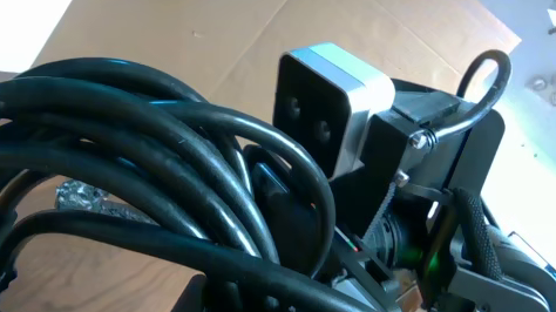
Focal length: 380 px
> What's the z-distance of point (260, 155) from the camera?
Roughly 20.0 cm
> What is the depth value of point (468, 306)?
Roughly 20.6 cm
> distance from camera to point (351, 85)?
Roughly 13.6 cm
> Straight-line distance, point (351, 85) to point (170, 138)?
Roughly 7.6 cm
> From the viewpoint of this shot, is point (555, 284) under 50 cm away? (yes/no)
Yes
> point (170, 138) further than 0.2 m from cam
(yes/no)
No
